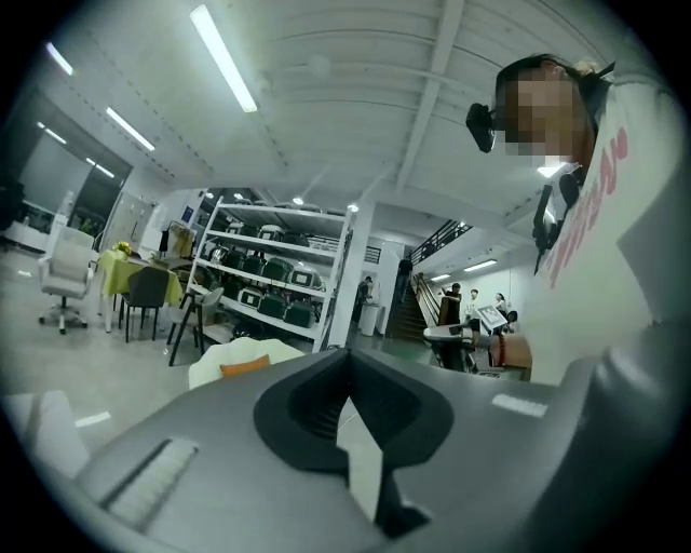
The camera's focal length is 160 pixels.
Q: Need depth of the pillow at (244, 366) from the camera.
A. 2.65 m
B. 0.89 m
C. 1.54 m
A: B
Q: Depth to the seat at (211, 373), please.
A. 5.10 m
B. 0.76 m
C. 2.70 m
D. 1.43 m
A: B
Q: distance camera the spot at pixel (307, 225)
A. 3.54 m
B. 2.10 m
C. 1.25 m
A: B
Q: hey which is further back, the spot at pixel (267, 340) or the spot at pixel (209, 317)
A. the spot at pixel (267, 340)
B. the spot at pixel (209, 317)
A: B
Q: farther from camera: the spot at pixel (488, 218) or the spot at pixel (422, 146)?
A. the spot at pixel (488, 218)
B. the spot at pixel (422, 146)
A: A
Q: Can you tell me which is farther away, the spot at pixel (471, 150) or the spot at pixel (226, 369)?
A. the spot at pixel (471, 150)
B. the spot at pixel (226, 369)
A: A
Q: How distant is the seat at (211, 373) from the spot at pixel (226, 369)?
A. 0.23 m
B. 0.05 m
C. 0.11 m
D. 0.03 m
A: C
